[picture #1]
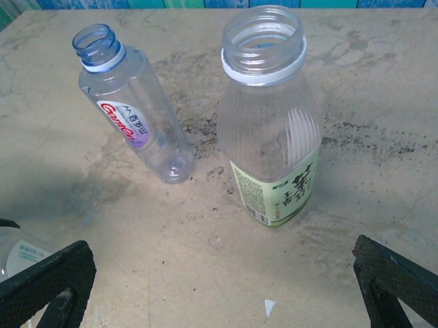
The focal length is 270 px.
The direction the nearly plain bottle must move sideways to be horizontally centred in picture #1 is right.
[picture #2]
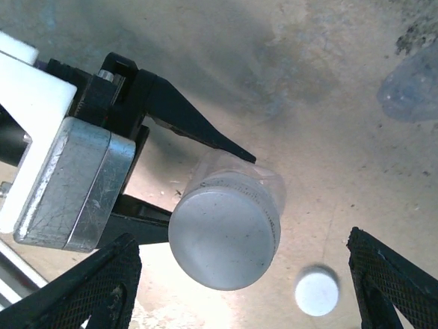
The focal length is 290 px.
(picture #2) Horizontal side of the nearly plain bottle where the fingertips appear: left
